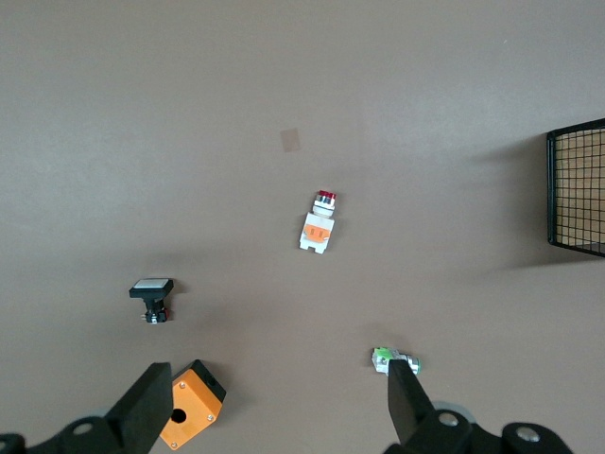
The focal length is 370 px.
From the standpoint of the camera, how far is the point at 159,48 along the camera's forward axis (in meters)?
0.48

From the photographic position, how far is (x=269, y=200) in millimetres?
512

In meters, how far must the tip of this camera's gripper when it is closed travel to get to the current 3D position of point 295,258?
0.36

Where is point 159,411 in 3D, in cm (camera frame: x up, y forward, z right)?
(-6.8, 13.6, -5.5)

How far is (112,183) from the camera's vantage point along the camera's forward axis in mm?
510

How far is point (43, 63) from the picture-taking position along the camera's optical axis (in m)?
0.49

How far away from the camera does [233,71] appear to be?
1.604ft

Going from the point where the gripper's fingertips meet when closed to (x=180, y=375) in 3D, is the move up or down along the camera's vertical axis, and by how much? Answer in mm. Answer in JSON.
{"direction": "down", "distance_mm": 138}

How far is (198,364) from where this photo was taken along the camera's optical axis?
1.760 feet

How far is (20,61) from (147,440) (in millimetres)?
573

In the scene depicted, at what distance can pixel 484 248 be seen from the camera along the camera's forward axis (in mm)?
519

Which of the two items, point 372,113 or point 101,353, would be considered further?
point 101,353

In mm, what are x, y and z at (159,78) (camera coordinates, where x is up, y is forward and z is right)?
(206, 490, -197)

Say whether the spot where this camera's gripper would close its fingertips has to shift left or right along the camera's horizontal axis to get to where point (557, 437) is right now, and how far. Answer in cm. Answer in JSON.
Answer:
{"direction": "right", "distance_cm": 7.7}

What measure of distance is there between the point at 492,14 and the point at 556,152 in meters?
0.20

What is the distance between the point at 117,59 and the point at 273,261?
1.133 ft

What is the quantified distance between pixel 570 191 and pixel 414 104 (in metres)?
0.25

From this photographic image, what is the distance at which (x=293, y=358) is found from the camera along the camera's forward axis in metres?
0.54

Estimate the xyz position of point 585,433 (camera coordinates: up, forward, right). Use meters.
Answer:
(-0.309, 0.556, 0.427)

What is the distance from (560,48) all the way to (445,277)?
34.0cm

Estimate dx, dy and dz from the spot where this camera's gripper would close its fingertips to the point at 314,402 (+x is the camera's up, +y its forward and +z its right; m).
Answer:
(-0.197, 0.388, 0.024)

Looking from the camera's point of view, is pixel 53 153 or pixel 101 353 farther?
pixel 101 353

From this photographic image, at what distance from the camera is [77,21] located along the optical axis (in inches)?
18.96

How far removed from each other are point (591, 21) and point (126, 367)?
80.6cm

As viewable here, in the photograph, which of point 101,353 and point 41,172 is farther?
point 101,353
